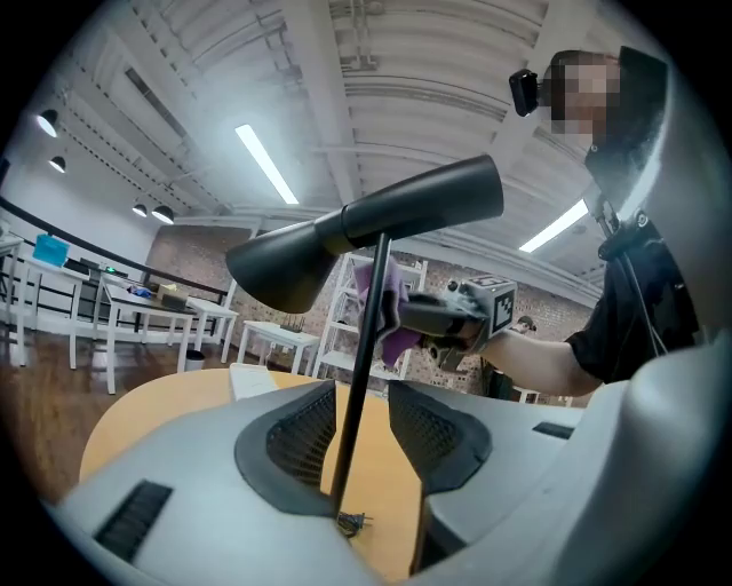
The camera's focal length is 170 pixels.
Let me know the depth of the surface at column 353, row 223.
13.5 cm
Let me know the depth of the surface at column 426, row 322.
18.7 cm
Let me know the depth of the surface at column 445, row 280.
245.2 cm
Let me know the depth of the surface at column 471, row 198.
8.9 cm
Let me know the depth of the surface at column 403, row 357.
222.8 cm
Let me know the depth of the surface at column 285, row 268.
16.1 cm
